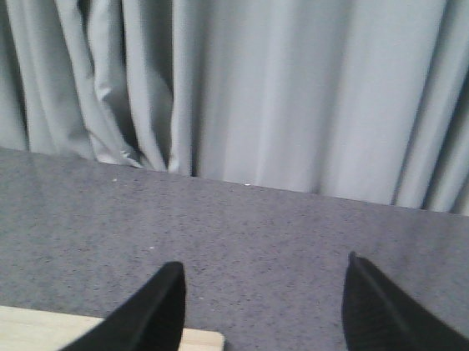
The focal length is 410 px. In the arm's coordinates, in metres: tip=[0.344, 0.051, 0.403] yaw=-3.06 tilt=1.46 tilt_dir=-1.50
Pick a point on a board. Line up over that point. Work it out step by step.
Board: at (32, 333)
Where the gripper would land: below the picture
Gap right in the picture ≈ -0.209 m
Gap up in the picture ≈ 0.191 m
Picture right, in the arm's axes = (cos(yaw), sin(yaw)) = (cos(-3.06), sin(-3.06)) = (-0.997, -0.082)
Picture up, in the arm's axes = (-sin(yaw), cos(yaw)) = (0.082, -0.997)
Move = gap right * picture right + gap up * picture up = -0.209 * (-0.997, -0.082) + 0.191 * (0.082, -0.997) = (0.224, -0.173) m
Goal = tip + move = (0.344, 0.051) + (0.224, -0.173) = (0.568, -0.122) m
Distance to move = sqrt(0.224^2 + (-0.173)^2) = 0.283 m
Lined up already (within 0.02 m)? 0.283 >= 0.02, so no
